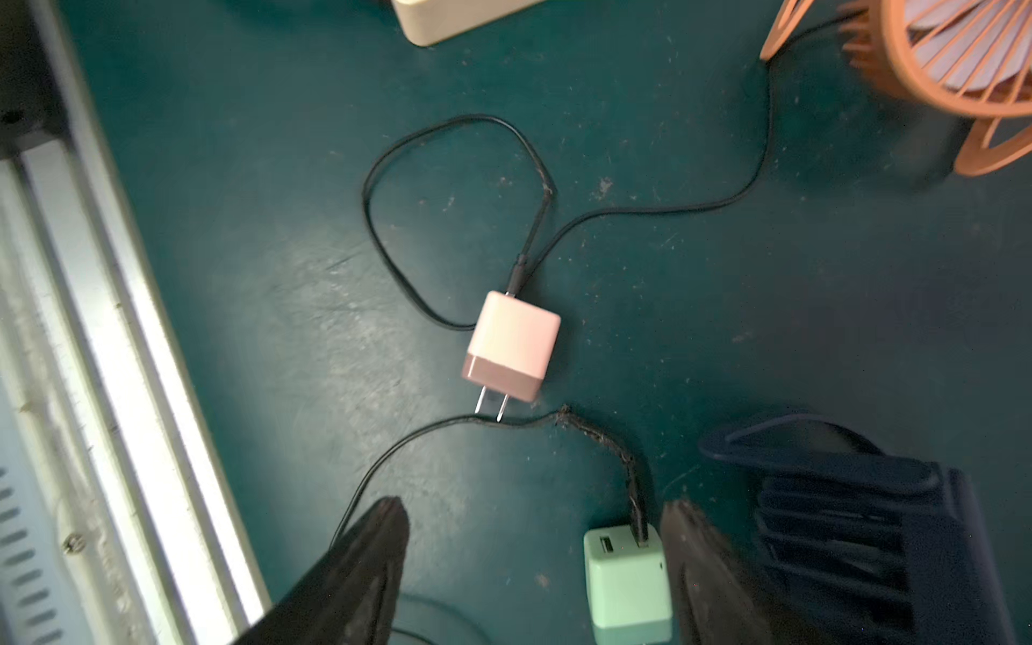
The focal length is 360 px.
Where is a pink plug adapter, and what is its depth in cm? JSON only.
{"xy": [517, 330], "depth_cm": 18.7}
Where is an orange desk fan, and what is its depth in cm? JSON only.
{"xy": [944, 55], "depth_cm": 16.8}
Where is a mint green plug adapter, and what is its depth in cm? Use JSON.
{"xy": [625, 570], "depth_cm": 18.3}
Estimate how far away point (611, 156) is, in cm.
22.2
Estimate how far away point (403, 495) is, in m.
0.210
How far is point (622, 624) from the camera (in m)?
0.182
